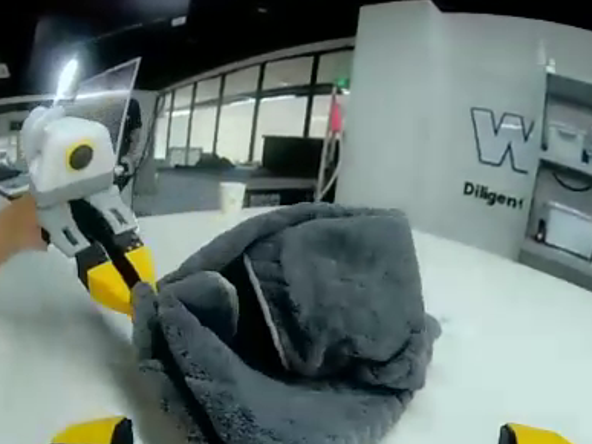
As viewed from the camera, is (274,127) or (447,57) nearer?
(447,57)

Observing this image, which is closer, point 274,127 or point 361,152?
point 361,152

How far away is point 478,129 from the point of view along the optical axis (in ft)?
7.383

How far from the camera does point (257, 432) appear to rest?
11.8cm

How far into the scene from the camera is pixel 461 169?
7.765ft

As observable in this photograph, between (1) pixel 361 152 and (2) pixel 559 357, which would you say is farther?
(1) pixel 361 152

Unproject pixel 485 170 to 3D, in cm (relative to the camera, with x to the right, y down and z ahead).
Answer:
(148.0, -46.3, 223.7)

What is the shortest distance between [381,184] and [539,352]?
2.571 meters

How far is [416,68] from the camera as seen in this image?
248.5 cm

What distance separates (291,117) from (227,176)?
1945 millimetres

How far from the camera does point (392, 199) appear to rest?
2.731 m

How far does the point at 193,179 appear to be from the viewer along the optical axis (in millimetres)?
2551

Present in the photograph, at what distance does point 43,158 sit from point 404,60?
2963 millimetres

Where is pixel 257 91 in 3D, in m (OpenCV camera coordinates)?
(-0.561, -1.968, 4.540)

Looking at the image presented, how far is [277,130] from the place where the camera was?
4336 millimetres

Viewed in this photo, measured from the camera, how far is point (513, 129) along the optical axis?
80.85 inches

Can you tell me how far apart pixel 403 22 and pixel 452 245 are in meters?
2.584

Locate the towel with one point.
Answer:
(302, 311)
